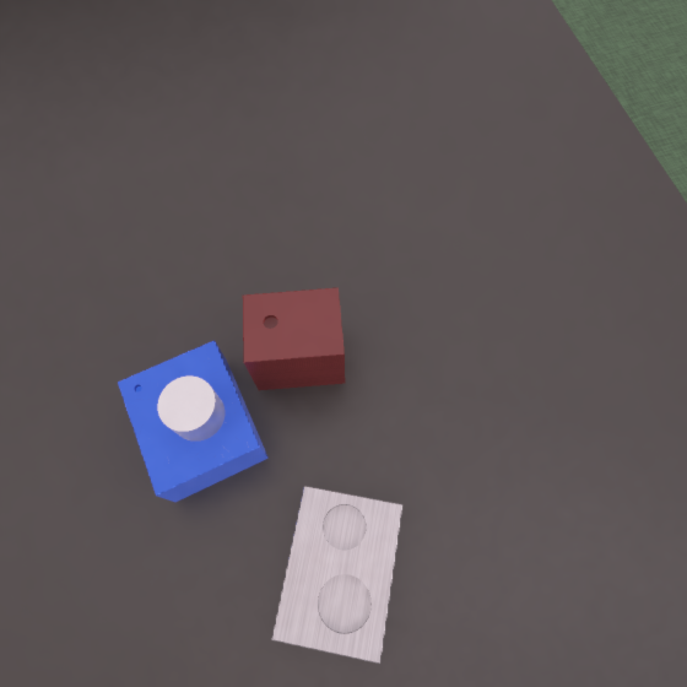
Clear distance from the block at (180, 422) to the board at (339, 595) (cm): 3.2 cm
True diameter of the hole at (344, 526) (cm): 2.7 cm
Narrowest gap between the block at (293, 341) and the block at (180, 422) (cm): 1.2 cm
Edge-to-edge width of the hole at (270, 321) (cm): 0.9 cm
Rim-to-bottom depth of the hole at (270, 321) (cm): 0.3 cm
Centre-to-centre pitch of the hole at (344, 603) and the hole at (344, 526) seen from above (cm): 4.3 cm
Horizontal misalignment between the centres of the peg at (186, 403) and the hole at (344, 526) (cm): 11.1 cm
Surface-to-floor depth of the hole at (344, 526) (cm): 0.4 cm
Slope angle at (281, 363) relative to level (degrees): 88 deg
